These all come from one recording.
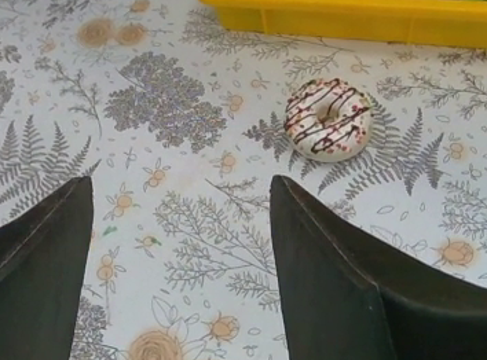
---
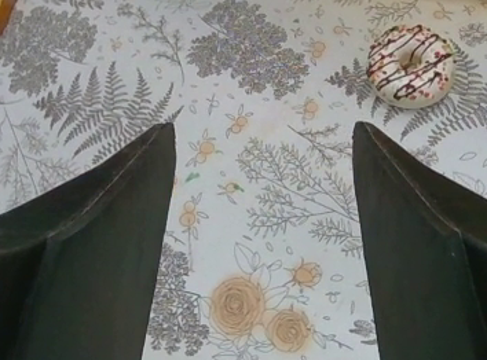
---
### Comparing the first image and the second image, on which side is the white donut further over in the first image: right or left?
left

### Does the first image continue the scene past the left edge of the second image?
no

